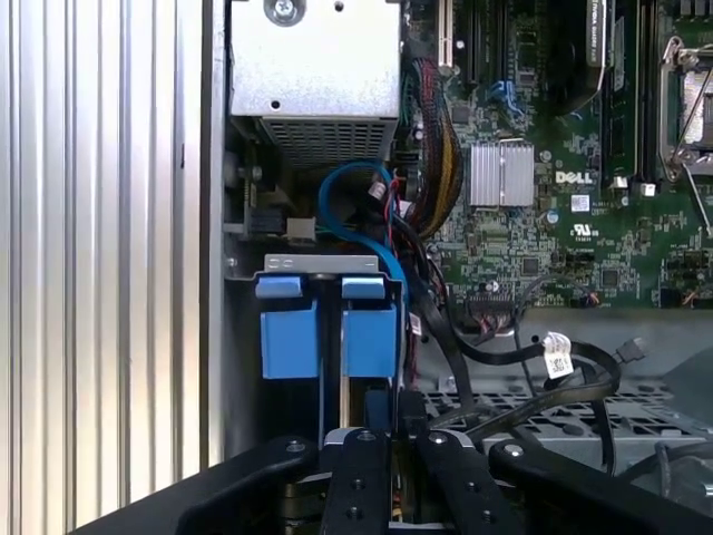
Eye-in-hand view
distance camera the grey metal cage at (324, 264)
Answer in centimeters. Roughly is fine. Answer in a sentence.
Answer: From the viewpoint of this photo, the grey metal cage at (324, 264) is 17 cm away.
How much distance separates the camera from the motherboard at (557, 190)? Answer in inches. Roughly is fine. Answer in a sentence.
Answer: Looking through the camera, the motherboard at (557, 190) is about 12 in away.
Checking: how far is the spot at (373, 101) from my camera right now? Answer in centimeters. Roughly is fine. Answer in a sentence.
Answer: The distance from the camera to the spot at (373, 101) is 16 cm.
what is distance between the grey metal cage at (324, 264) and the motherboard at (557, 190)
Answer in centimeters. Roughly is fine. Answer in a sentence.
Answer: The distance from the grey metal cage at (324, 264) to the motherboard at (557, 190) is 21 cm.
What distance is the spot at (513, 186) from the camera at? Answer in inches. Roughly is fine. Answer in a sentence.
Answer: In this image, the depth of the spot at (513, 186) is roughly 12 in.
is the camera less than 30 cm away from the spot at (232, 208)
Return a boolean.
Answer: true
